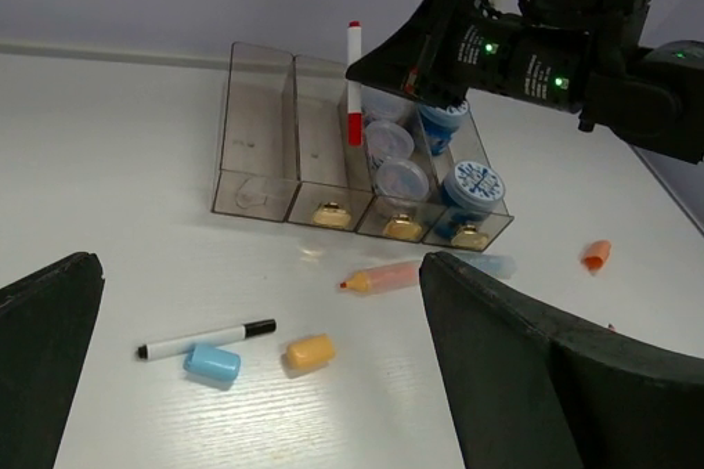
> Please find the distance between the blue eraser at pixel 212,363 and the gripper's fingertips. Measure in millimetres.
roughly 316 mm
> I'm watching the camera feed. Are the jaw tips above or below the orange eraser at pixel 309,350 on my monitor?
above
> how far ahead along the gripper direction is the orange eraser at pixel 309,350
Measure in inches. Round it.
roughly 5 in
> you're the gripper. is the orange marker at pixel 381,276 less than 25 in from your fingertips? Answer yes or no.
yes
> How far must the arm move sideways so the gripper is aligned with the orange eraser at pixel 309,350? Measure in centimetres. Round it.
3 cm right
